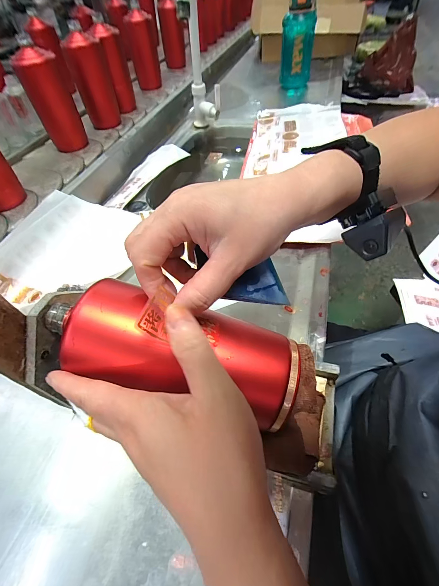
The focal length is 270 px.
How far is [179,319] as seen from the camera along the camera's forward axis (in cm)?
16.4

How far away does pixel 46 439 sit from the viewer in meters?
0.276

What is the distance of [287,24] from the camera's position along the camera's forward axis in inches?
30.74

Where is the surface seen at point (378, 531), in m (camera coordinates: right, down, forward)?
(0.130, 0.195, 0.224)

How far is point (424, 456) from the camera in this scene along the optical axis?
0.205 meters

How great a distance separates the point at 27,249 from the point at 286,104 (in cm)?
88.6

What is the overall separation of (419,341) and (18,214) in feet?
2.170

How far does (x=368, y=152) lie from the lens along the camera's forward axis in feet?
0.687

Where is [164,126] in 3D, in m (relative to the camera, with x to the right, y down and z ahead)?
(-0.157, -0.471, 0.771)

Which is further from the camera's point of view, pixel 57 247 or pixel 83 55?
pixel 83 55

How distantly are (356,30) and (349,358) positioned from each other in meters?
1.296

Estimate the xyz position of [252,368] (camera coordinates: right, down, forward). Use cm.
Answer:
(2.5, 5.7, 20.6)

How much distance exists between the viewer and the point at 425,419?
0.712 feet

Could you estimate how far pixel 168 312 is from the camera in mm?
165

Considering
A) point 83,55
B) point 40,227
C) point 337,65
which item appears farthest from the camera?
point 337,65

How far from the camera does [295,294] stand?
36.0 cm

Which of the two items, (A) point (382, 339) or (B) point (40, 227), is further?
(B) point (40, 227)

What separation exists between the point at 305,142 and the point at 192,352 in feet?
2.158

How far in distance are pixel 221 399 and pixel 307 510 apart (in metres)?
0.167

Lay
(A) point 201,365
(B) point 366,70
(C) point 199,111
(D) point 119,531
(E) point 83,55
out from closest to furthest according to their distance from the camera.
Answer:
(A) point 201,365 → (D) point 119,531 → (E) point 83,55 → (C) point 199,111 → (B) point 366,70

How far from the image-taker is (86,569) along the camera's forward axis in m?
0.215

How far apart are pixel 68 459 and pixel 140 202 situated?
0.432 meters
